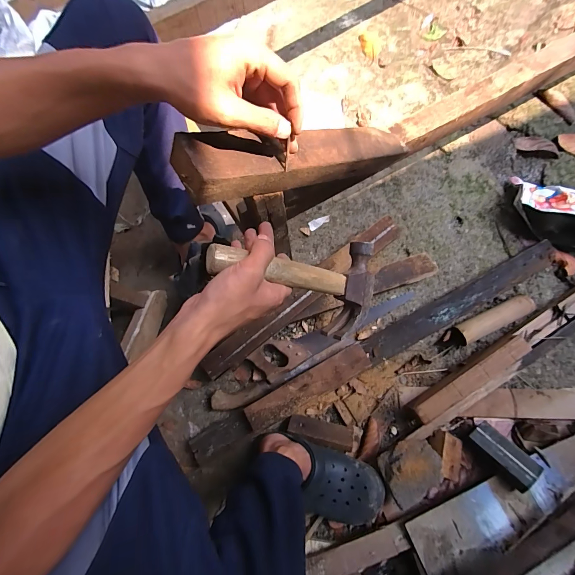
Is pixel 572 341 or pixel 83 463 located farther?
pixel 572 341

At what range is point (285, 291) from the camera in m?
0.324

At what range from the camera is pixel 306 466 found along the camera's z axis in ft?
1.886

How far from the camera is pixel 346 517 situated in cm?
57.4

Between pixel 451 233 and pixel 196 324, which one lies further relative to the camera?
pixel 451 233

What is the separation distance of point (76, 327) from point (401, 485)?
0.604m

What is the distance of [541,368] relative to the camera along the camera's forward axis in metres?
0.689

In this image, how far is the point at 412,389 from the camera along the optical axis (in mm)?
707

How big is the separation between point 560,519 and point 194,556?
24.84 inches

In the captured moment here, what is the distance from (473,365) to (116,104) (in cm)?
74.0

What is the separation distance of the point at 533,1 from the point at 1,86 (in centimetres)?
139.8

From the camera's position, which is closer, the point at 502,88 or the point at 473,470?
the point at 502,88

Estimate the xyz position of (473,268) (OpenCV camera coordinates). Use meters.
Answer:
(0.458, -0.048, 0.756)

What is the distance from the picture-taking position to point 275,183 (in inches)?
13.58

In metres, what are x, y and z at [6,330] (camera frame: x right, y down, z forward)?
(-0.312, 0.048, 0.341)

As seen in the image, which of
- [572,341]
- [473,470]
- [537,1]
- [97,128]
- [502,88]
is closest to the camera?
[97,128]

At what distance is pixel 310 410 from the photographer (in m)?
0.722

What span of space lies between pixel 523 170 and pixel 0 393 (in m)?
1.160

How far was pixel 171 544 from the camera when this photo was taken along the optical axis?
252mm

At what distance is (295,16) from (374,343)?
1064mm

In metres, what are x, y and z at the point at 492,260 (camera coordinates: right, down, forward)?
(0.505, -0.066, 0.755)

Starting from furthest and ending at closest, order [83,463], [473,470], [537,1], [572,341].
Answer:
[537,1] > [572,341] > [473,470] > [83,463]

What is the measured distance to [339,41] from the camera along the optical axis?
94.4 cm
